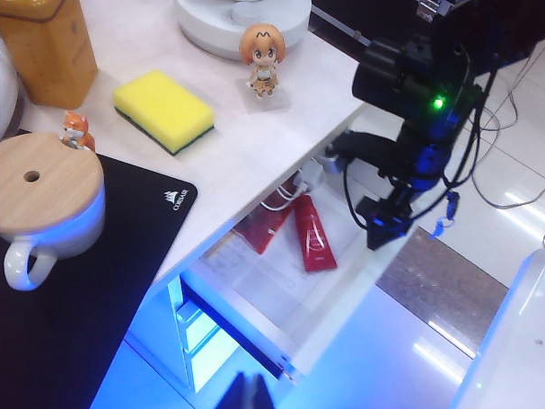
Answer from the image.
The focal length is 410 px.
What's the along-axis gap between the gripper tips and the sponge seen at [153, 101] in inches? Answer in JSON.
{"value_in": 16.4}
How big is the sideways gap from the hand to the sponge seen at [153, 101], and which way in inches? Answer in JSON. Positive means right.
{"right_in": -6.1}
